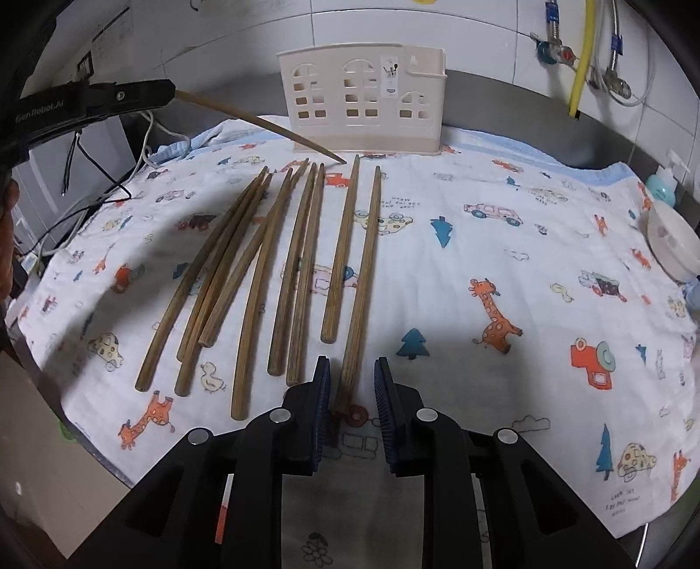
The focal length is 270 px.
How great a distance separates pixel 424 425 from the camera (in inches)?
2.72

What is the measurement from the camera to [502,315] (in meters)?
0.142

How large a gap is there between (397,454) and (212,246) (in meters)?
0.200

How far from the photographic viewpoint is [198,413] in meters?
0.115

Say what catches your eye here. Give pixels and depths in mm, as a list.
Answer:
- printed cloth [502,262]: 169 mm

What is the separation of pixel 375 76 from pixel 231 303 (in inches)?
10.64

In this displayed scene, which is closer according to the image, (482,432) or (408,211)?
(482,432)

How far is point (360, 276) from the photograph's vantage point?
16.5 cm

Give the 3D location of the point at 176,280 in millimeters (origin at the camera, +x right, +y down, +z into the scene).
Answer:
(-132, -13, 176)

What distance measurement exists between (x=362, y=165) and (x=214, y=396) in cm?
25.8

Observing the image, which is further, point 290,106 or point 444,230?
point 290,106

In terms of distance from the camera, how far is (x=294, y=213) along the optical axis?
21.5cm

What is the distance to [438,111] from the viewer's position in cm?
24.5

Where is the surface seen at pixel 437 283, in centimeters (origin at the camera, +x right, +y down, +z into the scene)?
(5.4, -0.9, 15.9)

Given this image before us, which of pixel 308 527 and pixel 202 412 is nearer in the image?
pixel 308 527

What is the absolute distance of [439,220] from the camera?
19.9 centimetres

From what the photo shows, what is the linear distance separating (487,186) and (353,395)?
246mm

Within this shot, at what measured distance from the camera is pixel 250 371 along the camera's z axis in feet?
0.426
